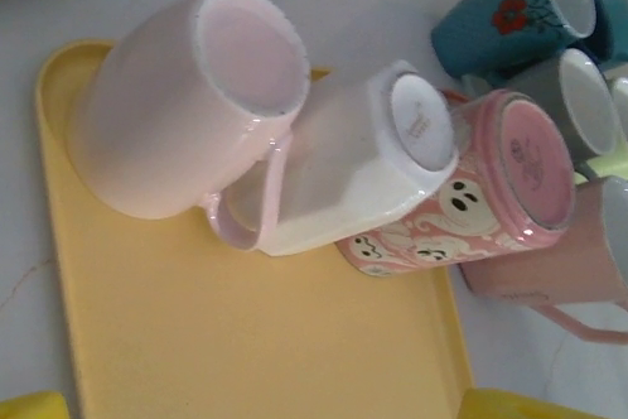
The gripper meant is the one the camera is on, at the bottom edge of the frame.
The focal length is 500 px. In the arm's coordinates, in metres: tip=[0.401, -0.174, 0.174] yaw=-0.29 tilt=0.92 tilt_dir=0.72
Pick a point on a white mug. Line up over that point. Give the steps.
White mug: pixel (373, 149)
Spot straight below the gripper: (62, 395)
Offset right in the picture ≈ 0.087 m
Offset up in the picture ≈ 0.096 m
Picture right, in the arm's axes = (cos(yaw), sin(yaw)) = (cos(-0.29), sin(-0.29)) = (0.958, -0.286)
Picture up, in the arm's axes = (-sin(yaw), cos(yaw)) = (0.286, 0.958)
Move = offset right × picture right + offset up × picture up = 0.087 × (0.958, -0.286) + 0.096 × (0.286, 0.958) = (0.111, 0.067) m
New position = tip + move = (0.401, -0.174) + (0.111, 0.067) = (0.512, -0.107) m
Length of the move = √(0.111² + 0.067²) = 0.130 m
Already lined up (within 0.02 m)? 0.130 ≥ 0.02, so no
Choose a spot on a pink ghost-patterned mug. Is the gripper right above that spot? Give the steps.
Pink ghost-patterned mug: pixel (505, 202)
Spot straight below the gripper: (62, 395)
Offset right in the picture ≈ 0.166 m
Offset up in the picture ≈ 0.086 m
Picture right, in the arm's axes = (cos(yaw), sin(yaw)) = (cos(-0.29), sin(-0.29)) = (0.958, -0.286)
Picture up, in the arm's axes = (-sin(yaw), cos(yaw)) = (0.286, 0.958)
Move = offset right × picture right + offset up × picture up = 0.166 × (0.958, -0.286) + 0.086 × (0.286, 0.958) = (0.184, 0.035) m
New position = tip + move = (0.401, -0.174) + (0.184, 0.035) = (0.585, -0.139) m
Length of the move = √(0.184² + 0.035²) = 0.187 m
Lined up (within 0.02 m)? 0.187 ≥ 0.02, so no
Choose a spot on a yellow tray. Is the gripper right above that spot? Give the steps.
Yellow tray: pixel (264, 394)
Spot straight below the gripper: (62, 395)
Offset right in the picture ≈ 0.107 m
Offset up in the picture ≈ -0.001 m
Picture right, in the arm's axes = (cos(yaw), sin(yaw)) = (cos(-0.29), sin(-0.29)) = (0.958, -0.286)
Picture up, in the arm's axes = (-sin(yaw), cos(yaw)) = (0.286, 0.958)
Move = offset right × picture right + offset up × picture up = 0.107 × (0.958, -0.286) + (-0.001) × (0.286, 0.958) = (0.102, -0.032) m
New position = tip + move = (0.401, -0.174) + (0.102, -0.032) = (0.503, -0.206) m
Length of the move = √(0.102² + (-0.032)²) = 0.107 m
Lined up (within 0.02 m)? 0.107 ≥ 0.02, so no
